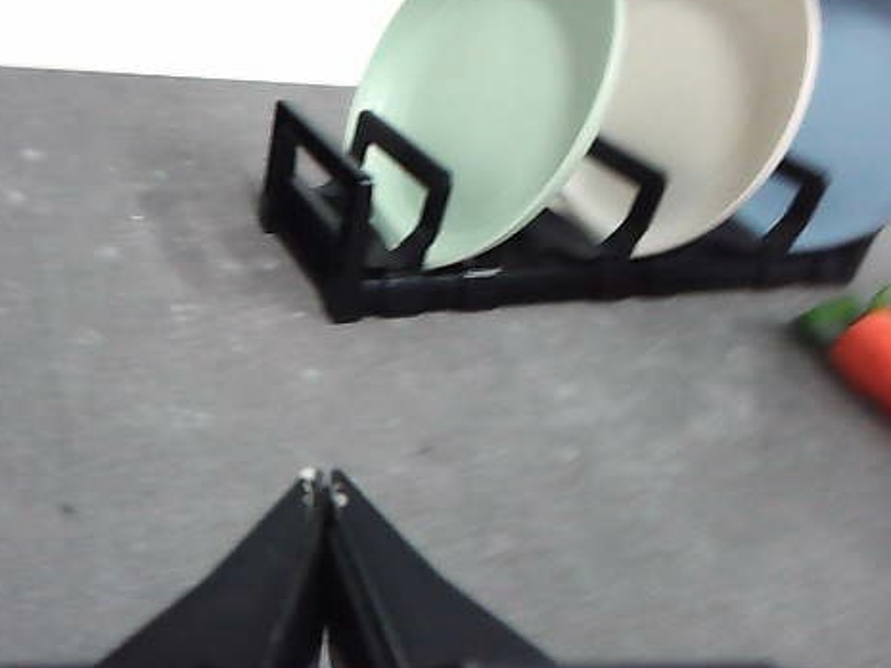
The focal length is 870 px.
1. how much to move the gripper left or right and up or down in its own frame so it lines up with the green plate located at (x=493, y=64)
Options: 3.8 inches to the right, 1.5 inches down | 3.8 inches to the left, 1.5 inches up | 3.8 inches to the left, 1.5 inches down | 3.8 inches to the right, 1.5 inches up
3.8 inches to the right, 1.5 inches up
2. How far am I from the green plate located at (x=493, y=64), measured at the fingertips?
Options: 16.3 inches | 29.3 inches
16.3 inches
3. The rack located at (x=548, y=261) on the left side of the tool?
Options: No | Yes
No
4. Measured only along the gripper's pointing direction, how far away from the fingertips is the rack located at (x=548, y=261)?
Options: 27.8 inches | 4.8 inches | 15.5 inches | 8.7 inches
15.5 inches
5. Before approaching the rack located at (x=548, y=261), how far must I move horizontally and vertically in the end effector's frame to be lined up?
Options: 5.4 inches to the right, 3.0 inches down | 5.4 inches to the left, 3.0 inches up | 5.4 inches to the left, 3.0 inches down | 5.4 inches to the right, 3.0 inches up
5.4 inches to the right, 3.0 inches down
